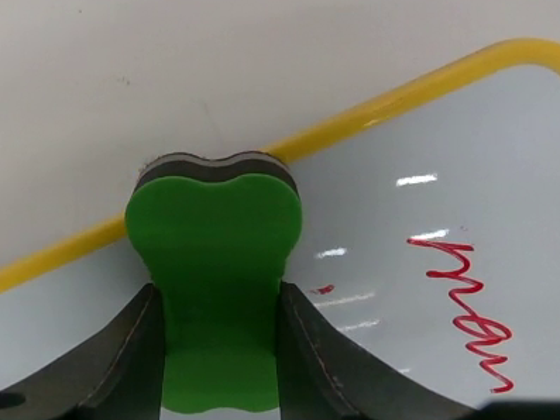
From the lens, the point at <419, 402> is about 7 cm away.
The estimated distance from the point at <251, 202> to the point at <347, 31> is 6 cm.
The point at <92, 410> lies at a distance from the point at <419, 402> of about 4 cm.
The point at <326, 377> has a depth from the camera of 9 cm.
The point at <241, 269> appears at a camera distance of 15 cm.
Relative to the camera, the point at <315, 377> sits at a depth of 9 cm.
